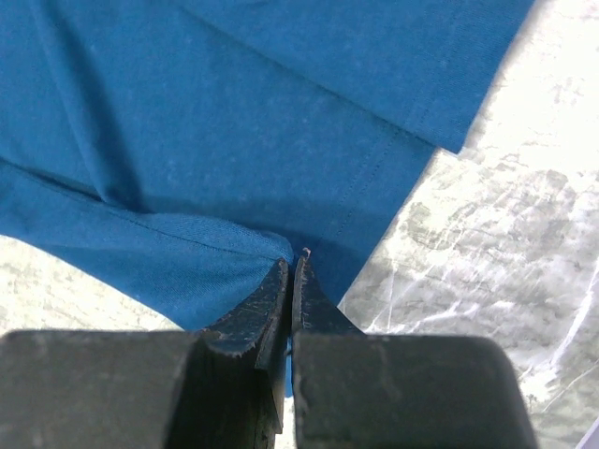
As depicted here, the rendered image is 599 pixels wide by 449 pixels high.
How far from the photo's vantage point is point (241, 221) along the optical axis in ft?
0.633

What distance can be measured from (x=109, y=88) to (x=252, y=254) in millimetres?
117

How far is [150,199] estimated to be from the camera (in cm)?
20.1

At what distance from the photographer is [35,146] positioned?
8.22 inches

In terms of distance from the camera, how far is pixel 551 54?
0.492ft

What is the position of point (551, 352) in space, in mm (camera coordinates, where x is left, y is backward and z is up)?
(-119, -176, -63)

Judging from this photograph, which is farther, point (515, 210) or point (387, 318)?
point (387, 318)

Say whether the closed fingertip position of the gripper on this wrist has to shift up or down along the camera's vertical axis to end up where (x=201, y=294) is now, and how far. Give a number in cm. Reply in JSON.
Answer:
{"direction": "down", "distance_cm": 2.0}

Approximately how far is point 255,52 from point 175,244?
0.103 metres

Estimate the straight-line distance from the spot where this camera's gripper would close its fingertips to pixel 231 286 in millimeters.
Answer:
54

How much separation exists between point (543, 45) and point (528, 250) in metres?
0.088

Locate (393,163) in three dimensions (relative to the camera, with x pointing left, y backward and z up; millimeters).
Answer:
(-40, -170, 27)

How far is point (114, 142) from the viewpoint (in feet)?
0.648

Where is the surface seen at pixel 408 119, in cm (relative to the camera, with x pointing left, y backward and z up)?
(-4.4, -15.8, 4.5)

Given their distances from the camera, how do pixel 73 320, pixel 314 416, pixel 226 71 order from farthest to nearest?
pixel 73 320 > pixel 226 71 > pixel 314 416

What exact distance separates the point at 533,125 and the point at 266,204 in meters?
0.127

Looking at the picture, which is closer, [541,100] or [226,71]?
[541,100]

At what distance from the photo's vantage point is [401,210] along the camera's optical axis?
176 millimetres

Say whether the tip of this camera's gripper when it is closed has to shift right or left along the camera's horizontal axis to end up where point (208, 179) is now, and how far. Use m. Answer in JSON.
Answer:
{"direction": "left", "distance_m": 0.046}

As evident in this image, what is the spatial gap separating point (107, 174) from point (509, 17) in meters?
0.205

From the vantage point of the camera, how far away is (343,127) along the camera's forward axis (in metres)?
0.172

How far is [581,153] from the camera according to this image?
0.156 meters

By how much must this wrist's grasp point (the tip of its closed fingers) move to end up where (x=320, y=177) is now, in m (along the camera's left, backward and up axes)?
(-0.012, -0.030, 0.040)

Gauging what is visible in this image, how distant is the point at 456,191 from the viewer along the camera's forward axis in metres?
0.169

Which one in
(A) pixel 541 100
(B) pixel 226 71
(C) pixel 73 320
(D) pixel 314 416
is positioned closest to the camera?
(D) pixel 314 416

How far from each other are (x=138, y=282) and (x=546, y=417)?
0.226 meters
